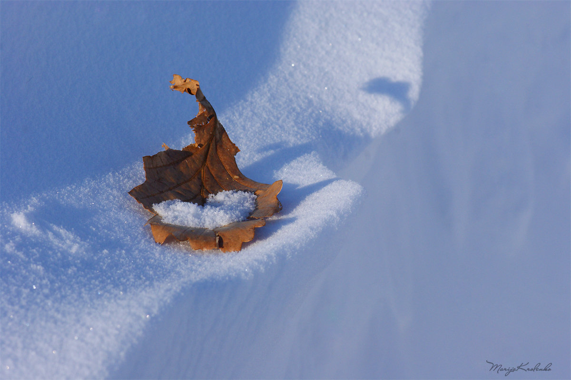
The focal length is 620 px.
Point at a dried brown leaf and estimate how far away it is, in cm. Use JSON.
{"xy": [202, 180], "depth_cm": 34.7}
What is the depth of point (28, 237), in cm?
29.8
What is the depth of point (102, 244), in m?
0.30
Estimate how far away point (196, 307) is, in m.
0.28
